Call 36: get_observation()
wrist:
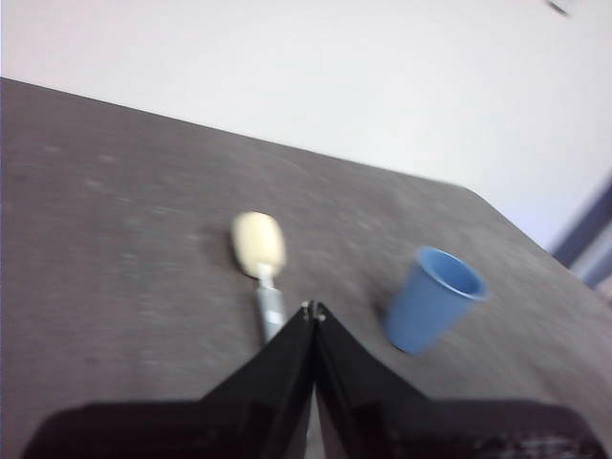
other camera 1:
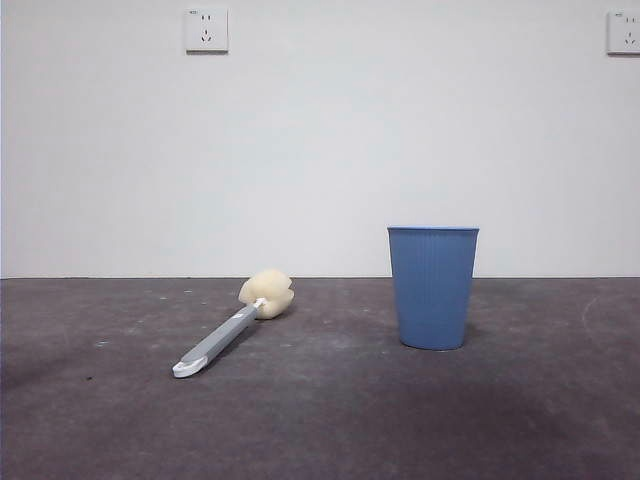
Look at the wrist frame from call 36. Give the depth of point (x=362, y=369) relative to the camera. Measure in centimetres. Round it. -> Around 9 centimetres
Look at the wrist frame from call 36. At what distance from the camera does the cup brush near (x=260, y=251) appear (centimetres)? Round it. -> Around 48 centimetres
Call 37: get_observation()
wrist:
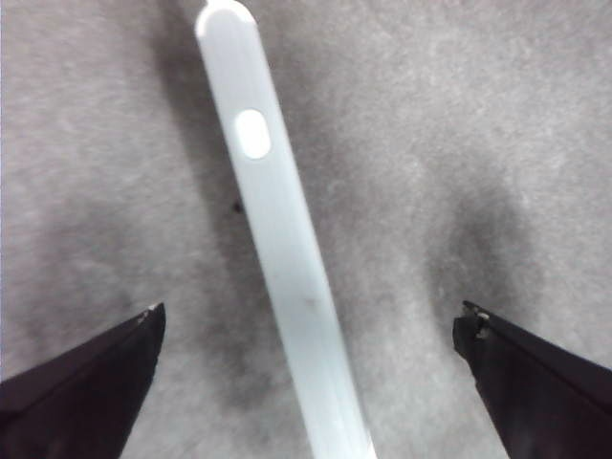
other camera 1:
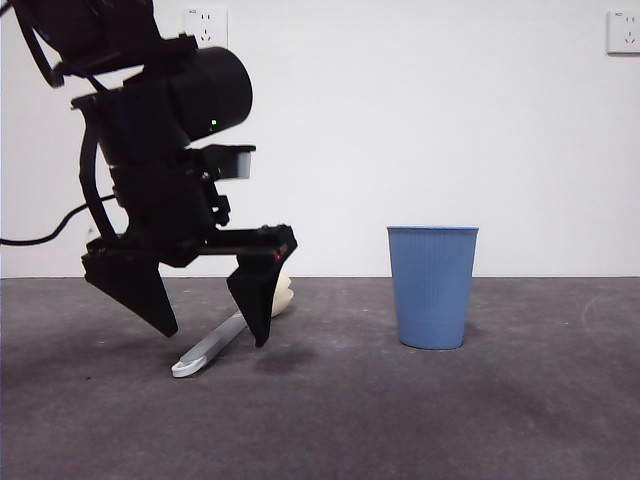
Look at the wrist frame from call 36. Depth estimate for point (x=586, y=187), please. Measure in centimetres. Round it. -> Around 138 centimetres
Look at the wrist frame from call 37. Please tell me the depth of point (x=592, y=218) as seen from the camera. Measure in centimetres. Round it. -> Around 16 centimetres
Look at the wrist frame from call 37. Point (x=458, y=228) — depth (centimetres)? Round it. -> Around 16 centimetres
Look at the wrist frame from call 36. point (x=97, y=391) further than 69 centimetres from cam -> No
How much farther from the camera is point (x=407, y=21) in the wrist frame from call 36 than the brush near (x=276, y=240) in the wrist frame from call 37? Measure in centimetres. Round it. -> 68 centimetres
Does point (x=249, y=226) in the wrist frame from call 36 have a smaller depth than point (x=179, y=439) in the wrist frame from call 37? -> No
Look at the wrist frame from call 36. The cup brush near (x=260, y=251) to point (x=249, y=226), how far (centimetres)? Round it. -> Around 4 centimetres
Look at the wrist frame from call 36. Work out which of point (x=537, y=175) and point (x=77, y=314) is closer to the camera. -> Point (x=77, y=314)
